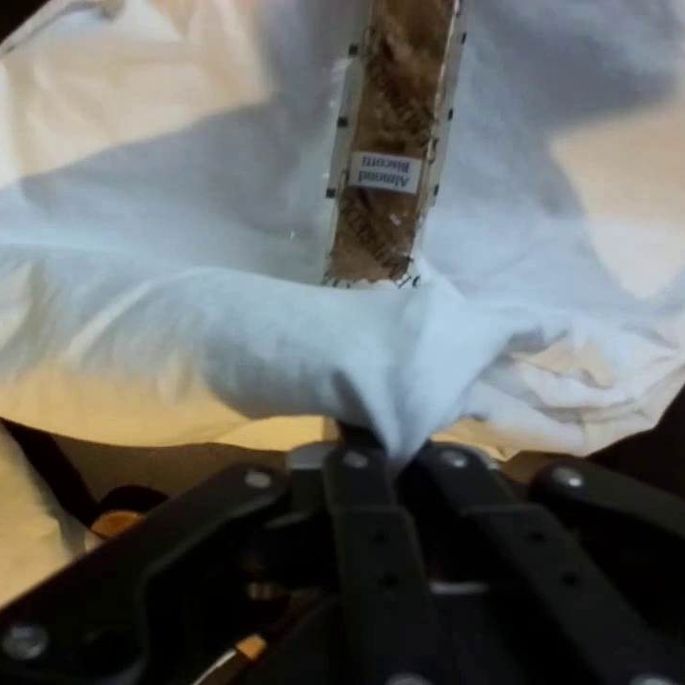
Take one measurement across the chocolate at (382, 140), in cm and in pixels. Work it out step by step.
True size ≈ 3.6 cm
Edge pixels: (336, 132), (439, 150)
Size in the image = √((439 - 336)² + (150 - 132)²) = 105 px
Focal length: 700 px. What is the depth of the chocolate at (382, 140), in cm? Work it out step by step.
Depth = focal length × true size / size in the image = 700 × 3.6 / 105 = 24.0 cm
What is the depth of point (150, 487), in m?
0.332
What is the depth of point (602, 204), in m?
0.253
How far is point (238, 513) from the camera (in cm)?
11.1
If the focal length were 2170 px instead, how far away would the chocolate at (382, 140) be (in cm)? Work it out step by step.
Depth = focal length × true size / size in the image = 2170 × 3.6 / 105 = 74.4 cm
